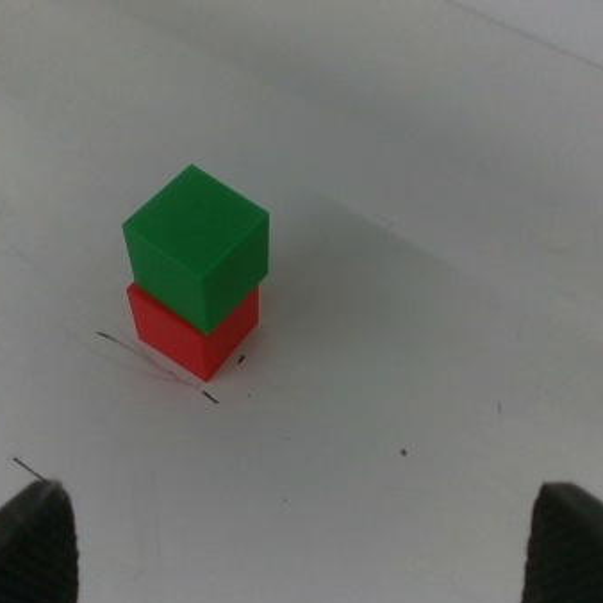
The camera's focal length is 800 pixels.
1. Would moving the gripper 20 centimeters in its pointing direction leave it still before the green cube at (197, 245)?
yes
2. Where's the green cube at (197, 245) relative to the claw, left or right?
left
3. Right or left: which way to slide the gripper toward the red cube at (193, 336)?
left
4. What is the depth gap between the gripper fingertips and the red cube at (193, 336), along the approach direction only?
0.285 meters
